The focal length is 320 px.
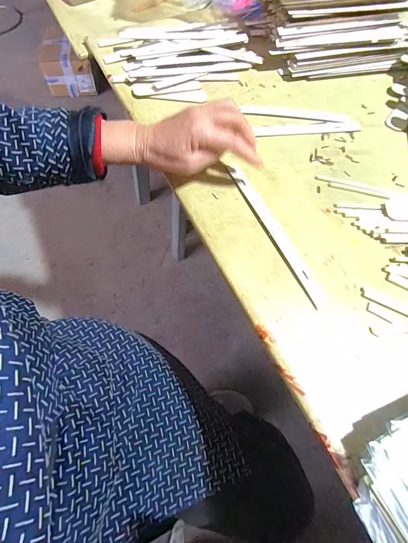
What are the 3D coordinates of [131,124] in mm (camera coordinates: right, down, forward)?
(-84, -172, 335)

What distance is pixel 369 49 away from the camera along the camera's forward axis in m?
0.460

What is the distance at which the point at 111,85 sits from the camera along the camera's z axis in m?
0.435

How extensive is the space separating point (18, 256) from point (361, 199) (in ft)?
3.498

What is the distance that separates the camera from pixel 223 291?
1.075 metres

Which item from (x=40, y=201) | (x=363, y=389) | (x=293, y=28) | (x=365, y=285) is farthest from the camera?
(x=40, y=201)

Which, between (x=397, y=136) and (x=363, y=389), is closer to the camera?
(x=363, y=389)

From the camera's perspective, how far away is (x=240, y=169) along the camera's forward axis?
0.394m

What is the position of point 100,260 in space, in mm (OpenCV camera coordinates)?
(-367, -53, 1100)

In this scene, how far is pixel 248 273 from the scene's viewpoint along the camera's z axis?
34.4cm

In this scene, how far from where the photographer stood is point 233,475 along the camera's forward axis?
1.529 feet

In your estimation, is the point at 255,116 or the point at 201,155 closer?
the point at 201,155

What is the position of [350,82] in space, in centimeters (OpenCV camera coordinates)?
(23.5, -30.9, 47.8)

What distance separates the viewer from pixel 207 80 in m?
0.449

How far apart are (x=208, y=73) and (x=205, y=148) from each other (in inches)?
8.70

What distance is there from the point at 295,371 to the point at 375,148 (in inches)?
12.69

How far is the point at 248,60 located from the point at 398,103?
0.241 metres

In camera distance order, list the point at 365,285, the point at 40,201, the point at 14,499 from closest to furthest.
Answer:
the point at 14,499 < the point at 365,285 < the point at 40,201

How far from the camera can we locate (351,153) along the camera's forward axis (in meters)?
0.423

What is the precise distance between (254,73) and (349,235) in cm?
30.4

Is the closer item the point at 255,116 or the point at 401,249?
the point at 401,249

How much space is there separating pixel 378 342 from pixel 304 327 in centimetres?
6.9

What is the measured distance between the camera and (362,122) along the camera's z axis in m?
0.447
